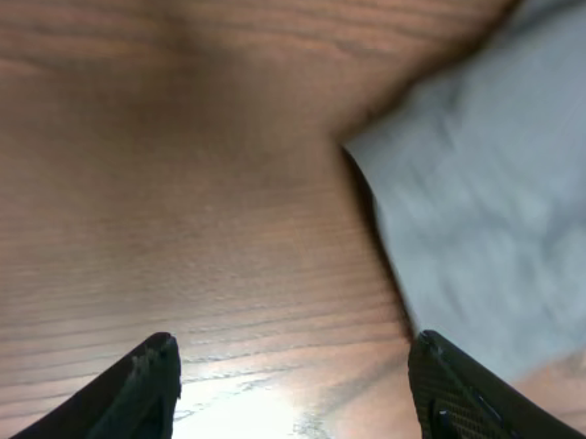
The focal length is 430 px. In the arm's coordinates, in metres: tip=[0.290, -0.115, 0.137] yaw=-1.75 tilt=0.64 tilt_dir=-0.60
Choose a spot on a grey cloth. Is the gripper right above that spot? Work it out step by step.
Grey cloth: pixel (537, 161)
Spot straight below the gripper: (216, 295)
Gap right in the image: about 0.207 m
Gap up in the image: about 0.085 m
Image right, in the arm's axes = (cos(yaw), sin(yaw)) = (cos(-1.75), sin(-1.75)) = (-0.178, -0.984)
Image up, in the arm's axes = (-sin(yaw), cos(yaw)) = (0.984, -0.178)
Move = gap right * image right + gap up * image up = 0.207 * (-0.178, -0.984) + 0.085 * (0.984, -0.178) = (0.047, -0.219) m
New position = tip + move = (0.290, -0.115) + (0.047, -0.219) = (0.337, -0.334) m
Length of the move = sqrt(0.047^2 + (-0.219)^2) = 0.224 m
Lined up (within 0.02 m)? 0.224 >= 0.02, so no
